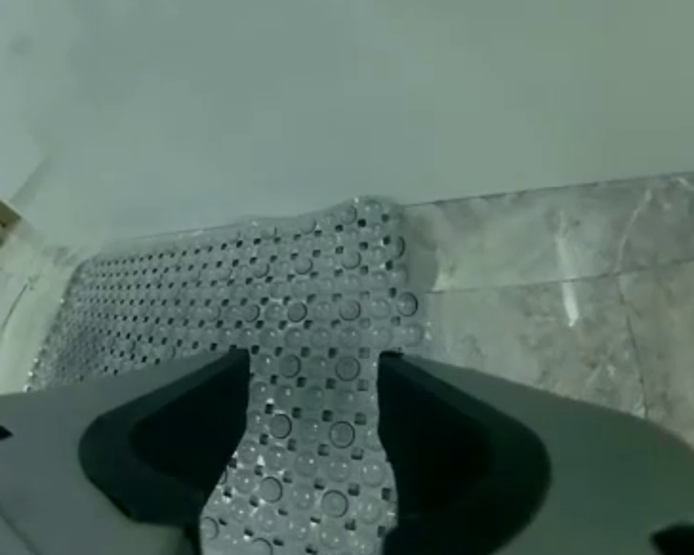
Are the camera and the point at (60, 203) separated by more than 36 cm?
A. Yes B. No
A
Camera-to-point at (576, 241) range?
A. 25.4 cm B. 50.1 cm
A
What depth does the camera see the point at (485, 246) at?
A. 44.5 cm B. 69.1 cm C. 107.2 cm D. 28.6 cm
D
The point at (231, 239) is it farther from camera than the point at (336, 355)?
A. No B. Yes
B
